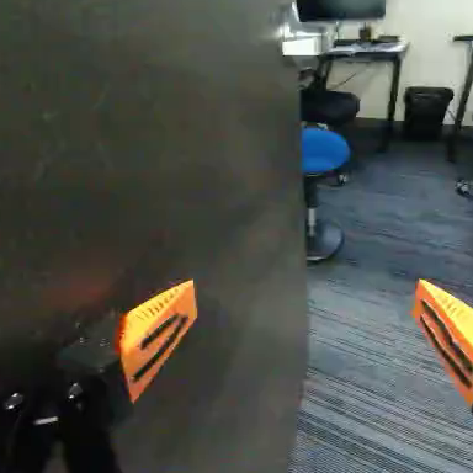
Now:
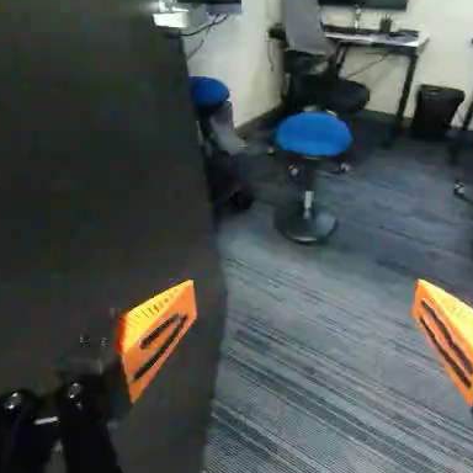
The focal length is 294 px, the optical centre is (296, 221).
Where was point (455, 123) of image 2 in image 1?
[447, 122]
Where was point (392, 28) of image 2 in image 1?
[372, 36]
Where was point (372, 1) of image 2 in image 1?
[350, 13]
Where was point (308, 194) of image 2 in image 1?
[311, 211]
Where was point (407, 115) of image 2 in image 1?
[398, 118]
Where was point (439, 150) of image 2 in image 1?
[435, 151]
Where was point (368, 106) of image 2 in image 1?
[359, 115]
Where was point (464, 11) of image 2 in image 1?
[442, 11]
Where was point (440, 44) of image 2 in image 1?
[422, 46]
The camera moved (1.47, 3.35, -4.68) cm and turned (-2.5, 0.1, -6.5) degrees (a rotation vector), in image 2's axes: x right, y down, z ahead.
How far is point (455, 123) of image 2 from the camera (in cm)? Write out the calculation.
Match in image 1: (447, 122)
Lens distortion: small
Corrected for the turn = (447, 122) rotated by (2.5, -0.1, 6.5) degrees = (460, 126)
Shift in x = 460 - 455 = 5 px, too small to triangulate
Depth ~ 263.9 cm
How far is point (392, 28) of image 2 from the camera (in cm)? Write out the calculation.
Match in image 1: (372, 36)
Lens distortion: small
Corrected for the turn = (372, 36) rotated by (2.5, -0.1, 6.5) degrees = (395, 28)
Shift in x = 395 - 392 = 3 px, too small to triangulate
Depth ~ 248.7 cm
